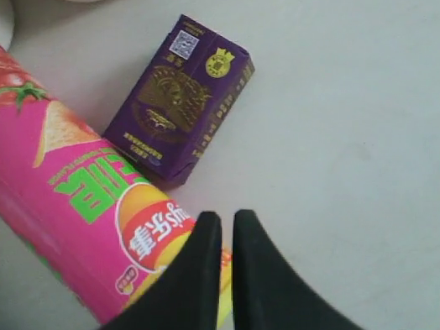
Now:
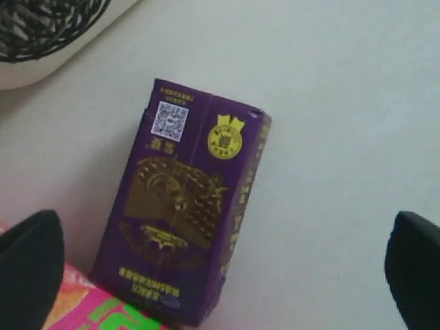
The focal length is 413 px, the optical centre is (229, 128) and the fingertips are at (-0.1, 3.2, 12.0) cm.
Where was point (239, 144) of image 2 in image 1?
[227, 70]
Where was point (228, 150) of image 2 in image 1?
[218, 72]
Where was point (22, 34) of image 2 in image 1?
out of view
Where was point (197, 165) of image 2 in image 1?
[195, 77]
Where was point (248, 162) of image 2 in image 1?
[230, 87]
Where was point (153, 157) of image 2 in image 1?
[166, 66]
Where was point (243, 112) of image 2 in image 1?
[235, 50]
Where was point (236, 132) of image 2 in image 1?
[227, 61]
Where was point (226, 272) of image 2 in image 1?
[198, 159]
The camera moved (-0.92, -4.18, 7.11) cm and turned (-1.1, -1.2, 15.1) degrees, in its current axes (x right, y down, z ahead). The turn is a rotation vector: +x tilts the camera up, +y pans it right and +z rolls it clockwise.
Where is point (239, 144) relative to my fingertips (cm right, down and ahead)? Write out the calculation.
Match in image 1: (227, 70)
Lens distortion: small
Without the rotation = (227, 70) rotated by (1.1, 1.2, -15.1) degrees = (219, 63)
Shift in y = 63 − 144 = -81 px
Pixels from centre = 63 − 128 = -65 px
Depth = (focal length × move down − pixels from centre × move ahead) ÷ shift = (413 × (-4.18) − (-65) × 7.11) ÷ (-81) = (-1726.34 − (-462.15)) ÷ (-81) = -1264.19 ÷ (-81) = 15.6 cm
Right of the camera = (x − centre x) × depth ÷ focal length = (239 − 229) × 15.6 ÷ 413 = 0.4 cm
Down from the camera = (y − centre y) × depth ÷ focal length = (144 − 128) × 15.6 ÷ 413 = 0.6 cm
From the fingertips = (right, down, depth) − fingertips = (0.4, 0.6, 15.6) − (-0.1, 3.2, 12.0) = (0.5, -2.6, 3.6) cm
Between the fingers? no
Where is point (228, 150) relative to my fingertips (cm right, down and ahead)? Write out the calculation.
Match in image 1: (218, 72)
Lens distortion: small
Without the rotation = (218, 72) rotated by (1.1, 1.2, -15.1) degrees = (211, 68)
Shift in y = 68 − 150 = -82 px
Pixels from centre = 68 − 128 = -60 px
Depth = (focal length × move down − pixels from centre × move ahead) ÷ shift = (413 × (-4.18) − (-60) × 7.11) ÷ (-82) = (-1726.34 − (-426.6)) ÷ (-82) = -1299.74 ÷ (-82) = 15.9 cm
Right of the camera = (x − centre x) × depth ÷ focal length = (228 − 229) × 15.9 ÷ 413 = 0.0 cm
Down from the camera = (y − centre y) × depth ÷ focal length = (150 − 128) × 15.9 ÷ 413 = 0.8 cm
From the fingertips = (right, down, depth) − fingertips = (0.0, 0.8, 15.9) − (-0.1, 3.2, 12.0) = (0.1, -2.4, 3.9) cm
Between the fingers? no
